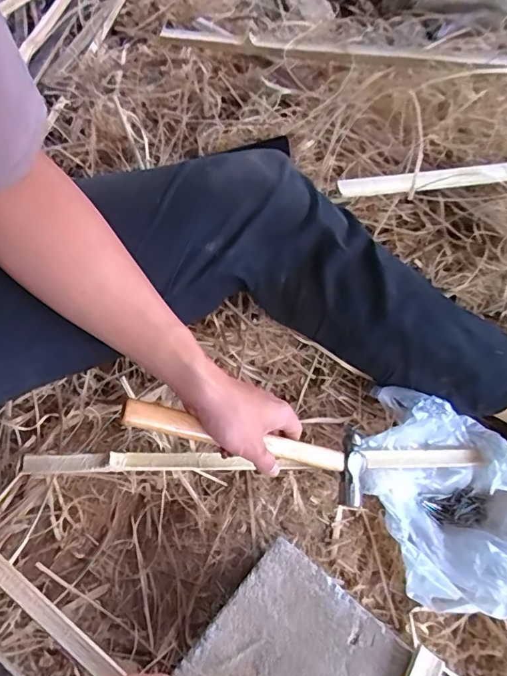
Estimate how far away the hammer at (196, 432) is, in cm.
44.9
